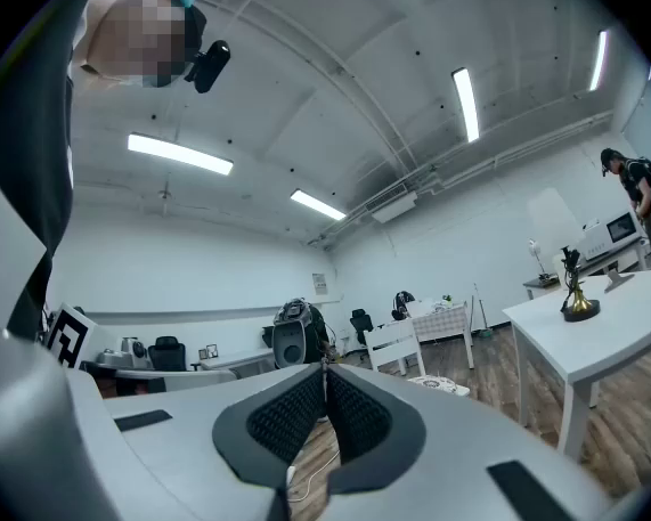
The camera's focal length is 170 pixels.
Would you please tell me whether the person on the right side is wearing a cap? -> Yes, the person on the right is wearing a dark cap.
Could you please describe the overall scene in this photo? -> This is a wide-angle view of a bright, white-walled room with a wood-look floor and long ceiling lights. Several white tables and some chairs are spread around, with a microwave and other items on the tables. Dark gripper jaws are in the foreground, and people are visible near the left and right edges.
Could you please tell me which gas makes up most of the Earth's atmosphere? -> Nitrogen
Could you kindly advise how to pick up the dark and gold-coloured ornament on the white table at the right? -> Please grip it gently around its narrower upright part, lift it slowly and keep it level so that it doesn't tip.
Tell me the distance from the viewpoint to the point at (444,385). In metres, please. Return JSON. -> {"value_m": 0.71}
